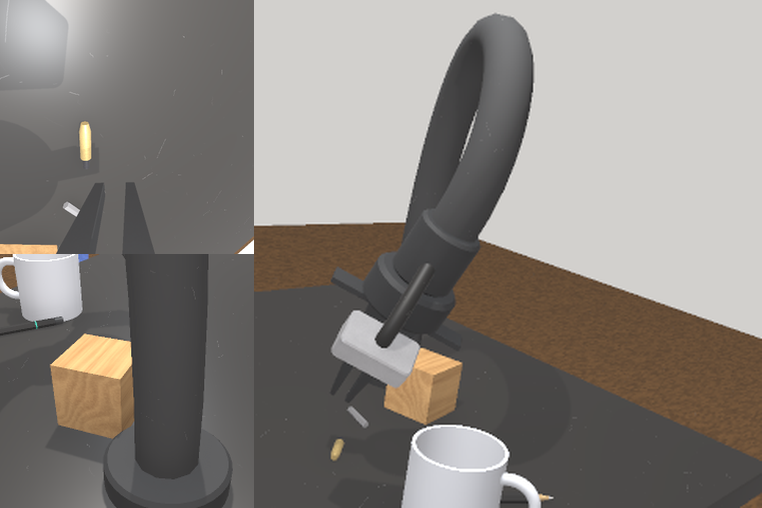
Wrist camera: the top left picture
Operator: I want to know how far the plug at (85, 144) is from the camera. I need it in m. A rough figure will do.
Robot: 0.16 m
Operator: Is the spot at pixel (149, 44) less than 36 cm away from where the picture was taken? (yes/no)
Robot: Yes
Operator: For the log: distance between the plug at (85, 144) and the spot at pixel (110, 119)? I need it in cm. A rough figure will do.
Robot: 3 cm
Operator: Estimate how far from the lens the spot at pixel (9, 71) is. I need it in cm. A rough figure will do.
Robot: 12 cm
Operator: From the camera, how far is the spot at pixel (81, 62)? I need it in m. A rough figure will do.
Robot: 0.14 m
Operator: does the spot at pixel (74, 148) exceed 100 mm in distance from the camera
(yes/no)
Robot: Yes
